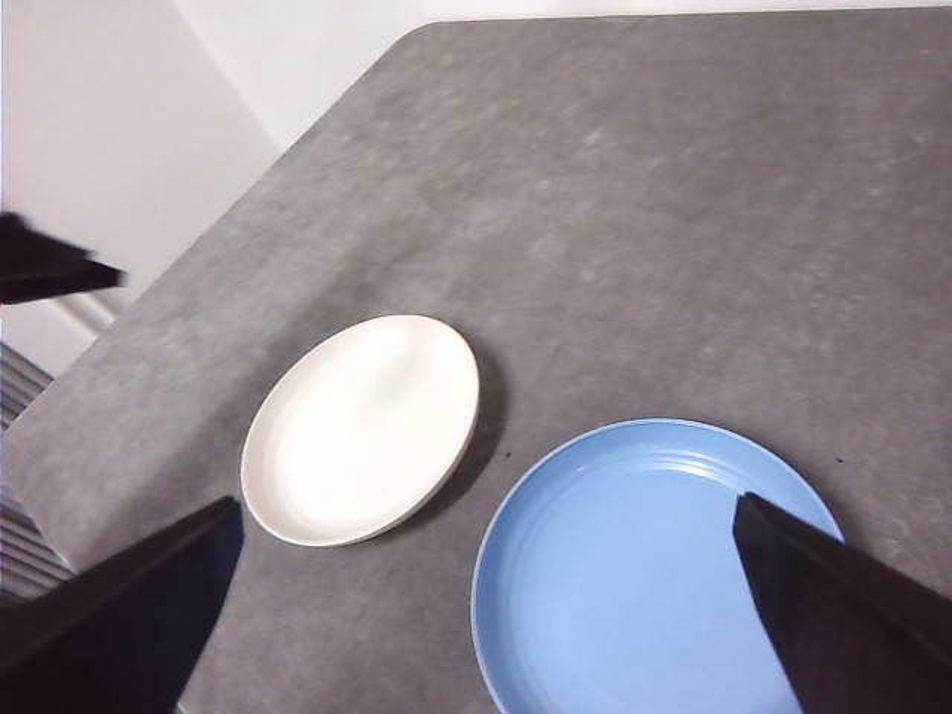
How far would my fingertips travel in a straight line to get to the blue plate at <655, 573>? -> approx. 28.4 centimeters
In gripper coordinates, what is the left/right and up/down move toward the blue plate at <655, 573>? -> right 9.3 centimeters / down 17.7 centimeters
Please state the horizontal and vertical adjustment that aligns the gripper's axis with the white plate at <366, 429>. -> left 9.5 centimeters / down 17.1 centimeters
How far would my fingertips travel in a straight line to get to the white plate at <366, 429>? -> approx. 41.1 centimeters
